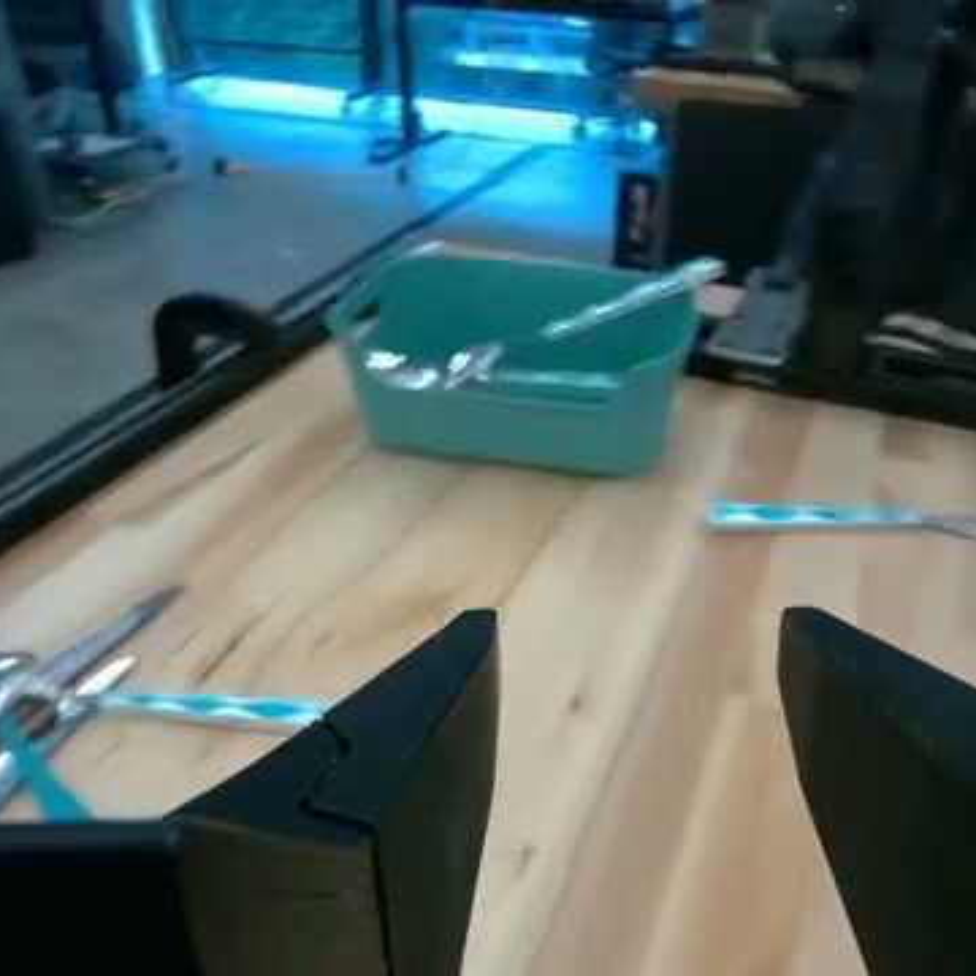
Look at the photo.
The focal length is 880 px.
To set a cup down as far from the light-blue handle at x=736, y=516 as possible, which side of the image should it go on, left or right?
Left.

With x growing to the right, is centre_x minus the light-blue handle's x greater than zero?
No.

